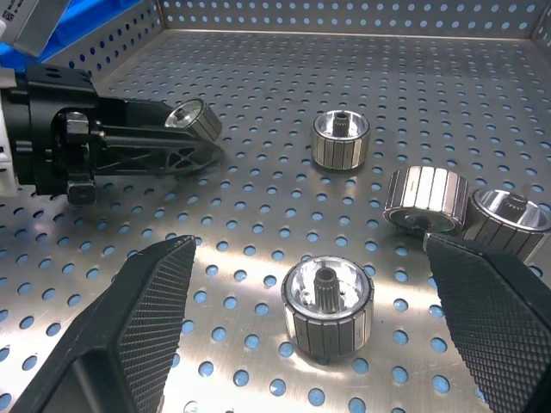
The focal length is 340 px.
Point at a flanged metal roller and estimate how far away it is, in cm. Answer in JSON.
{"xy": [325, 290], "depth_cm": 13.6}
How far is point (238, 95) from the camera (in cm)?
32.0
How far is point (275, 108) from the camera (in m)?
0.300
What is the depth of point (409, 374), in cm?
14.1
